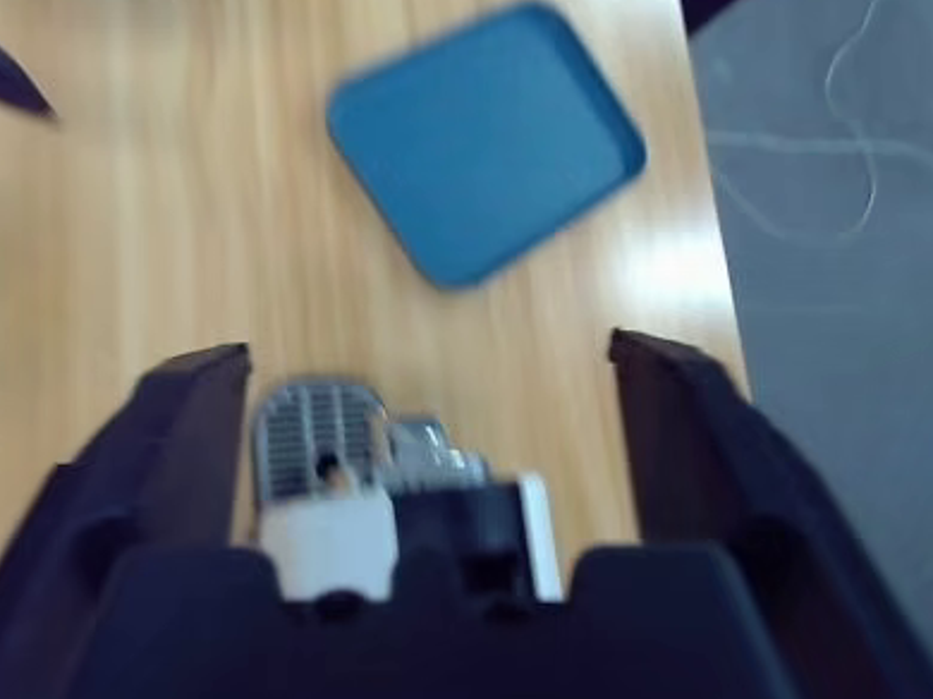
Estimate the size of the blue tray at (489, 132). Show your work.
True size ≈ 16.7 cm
Edges: (426, 43), (549, 235)
Apparent size = √((549 - 426)² + (235 - 43)²) = 228 px
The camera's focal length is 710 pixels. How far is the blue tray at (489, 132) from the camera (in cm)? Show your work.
Depth = focal length × true size / apparent size = 710 × 16.7 / 228 = 52.0 cm
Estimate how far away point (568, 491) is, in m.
0.503
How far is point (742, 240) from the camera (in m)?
1.653
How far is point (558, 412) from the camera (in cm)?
51.1
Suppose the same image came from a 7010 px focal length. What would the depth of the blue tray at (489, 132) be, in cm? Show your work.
Depth = focal length × true size / apparent size = 7010 × 16.7 / 228 = 513.5 cm
